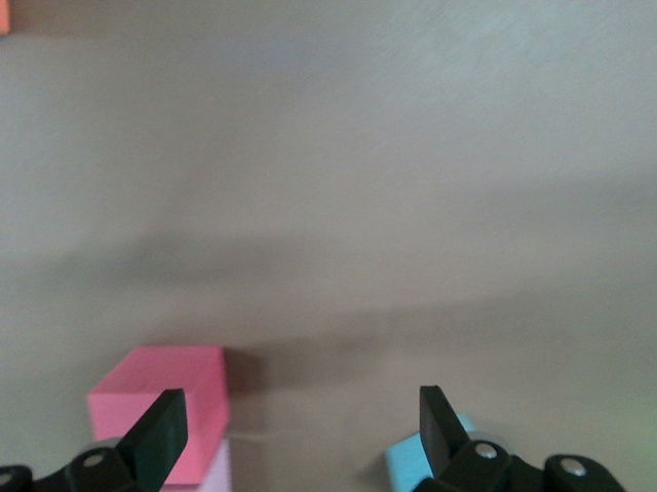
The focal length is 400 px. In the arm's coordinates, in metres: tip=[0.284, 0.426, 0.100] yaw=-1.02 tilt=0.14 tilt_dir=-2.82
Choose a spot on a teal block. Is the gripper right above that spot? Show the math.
Teal block: at (411, 465)
Going straight down, the gripper lands at: (318, 299)
Gap right in the image ≈ 0.064 m
Gap up in the image ≈ -0.119 m
Image right, in the arm's axes = (cos(yaw), sin(yaw)) = (cos(-1.02), sin(-1.02)) = (0.523, -0.852)
Image up, in the arm's axes = (-sin(yaw), cos(yaw)) = (0.852, 0.523)
Move = gap right · image right + gap up · image up = 0.064 · (0.523, -0.852) + (-0.119) · (0.852, 0.523) = (-0.068, -0.117) m
Goal = tip + move = (0.284, 0.426) + (-0.068, -0.117) = (0.216, 0.309) m
Length of the move = √((-0.068)² + (-0.117)²) = 0.135 m
Lined up (within 0.02 m)? 0.135 ≥ 0.02, so no
